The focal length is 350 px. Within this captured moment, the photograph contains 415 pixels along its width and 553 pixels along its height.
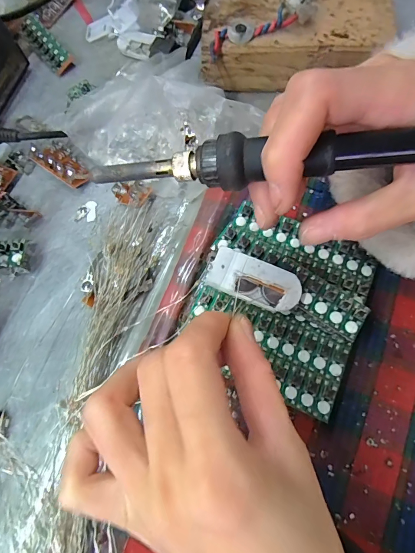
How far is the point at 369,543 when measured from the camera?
0.600ft

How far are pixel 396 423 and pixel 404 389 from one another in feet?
0.067

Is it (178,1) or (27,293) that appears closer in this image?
(27,293)

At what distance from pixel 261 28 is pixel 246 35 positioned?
0.042ft

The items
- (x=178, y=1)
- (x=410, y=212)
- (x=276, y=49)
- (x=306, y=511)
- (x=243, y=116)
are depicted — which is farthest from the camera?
(x=178, y=1)

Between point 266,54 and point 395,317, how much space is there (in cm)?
20.8

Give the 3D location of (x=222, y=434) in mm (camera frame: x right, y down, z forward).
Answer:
(4, 46, 102)

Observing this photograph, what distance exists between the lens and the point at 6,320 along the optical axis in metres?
0.234

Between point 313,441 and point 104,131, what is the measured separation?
26.1 cm

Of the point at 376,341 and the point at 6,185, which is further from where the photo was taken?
the point at 6,185

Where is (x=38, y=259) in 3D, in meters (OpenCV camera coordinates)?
(-0.121, -0.012, 0.249)

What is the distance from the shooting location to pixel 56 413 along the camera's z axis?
0.700ft

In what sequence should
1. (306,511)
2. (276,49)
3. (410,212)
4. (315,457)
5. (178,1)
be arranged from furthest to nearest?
1. (178,1)
2. (276,49)
3. (315,457)
4. (410,212)
5. (306,511)

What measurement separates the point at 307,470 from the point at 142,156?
0.766 feet

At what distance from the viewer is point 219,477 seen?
0.318ft

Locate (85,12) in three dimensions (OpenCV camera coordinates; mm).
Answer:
(-116, -251, 330)

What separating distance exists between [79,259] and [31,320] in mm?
51

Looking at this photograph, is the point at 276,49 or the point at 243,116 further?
the point at 276,49

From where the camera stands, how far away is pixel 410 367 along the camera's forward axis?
211mm

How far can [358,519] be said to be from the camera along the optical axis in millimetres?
187

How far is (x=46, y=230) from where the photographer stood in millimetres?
256

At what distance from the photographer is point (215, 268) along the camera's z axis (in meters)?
0.192

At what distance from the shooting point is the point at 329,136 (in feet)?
0.431
